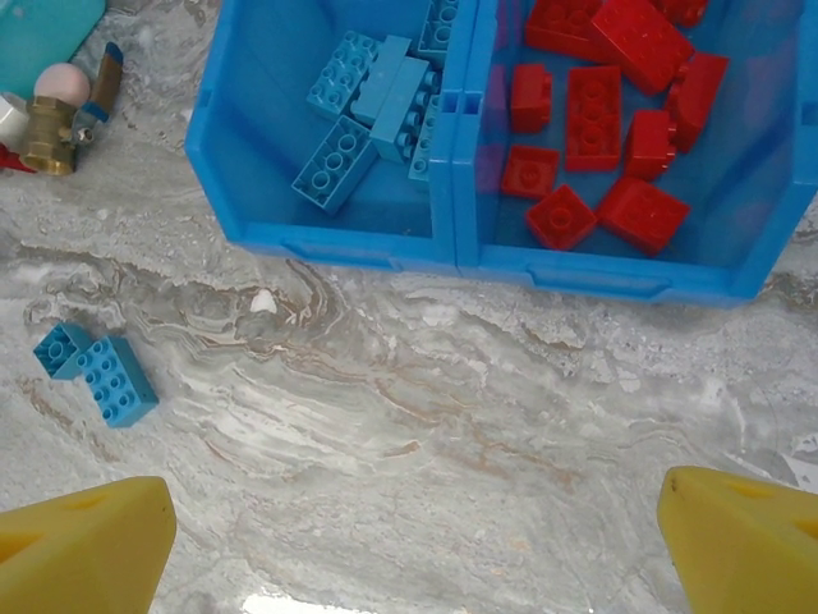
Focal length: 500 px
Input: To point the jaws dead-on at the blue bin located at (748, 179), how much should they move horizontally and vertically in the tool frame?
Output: Right 16.8 cm, up 2.5 cm.
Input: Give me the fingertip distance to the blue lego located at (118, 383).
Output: Approximately 34.7 cm.
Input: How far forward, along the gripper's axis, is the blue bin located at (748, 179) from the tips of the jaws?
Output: Approximately 18.0 cm.
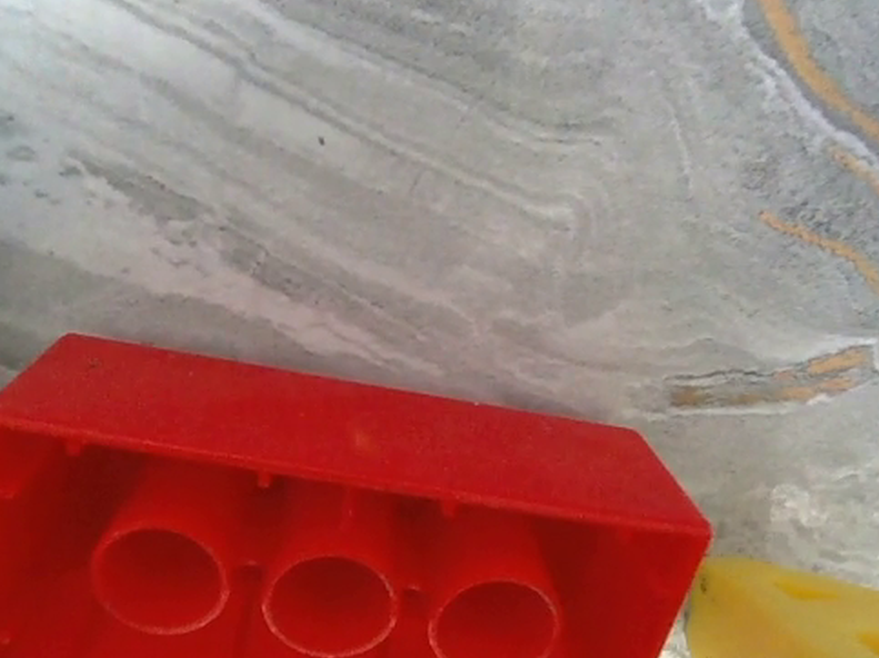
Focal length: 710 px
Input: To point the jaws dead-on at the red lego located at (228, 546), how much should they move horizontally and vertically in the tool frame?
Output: Left 1.5 cm, up 2.6 cm.
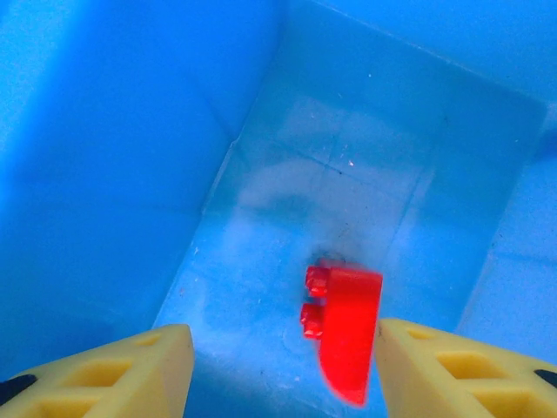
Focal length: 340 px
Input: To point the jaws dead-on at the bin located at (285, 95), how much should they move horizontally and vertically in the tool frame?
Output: Right 0.2 cm, up 5.3 cm.
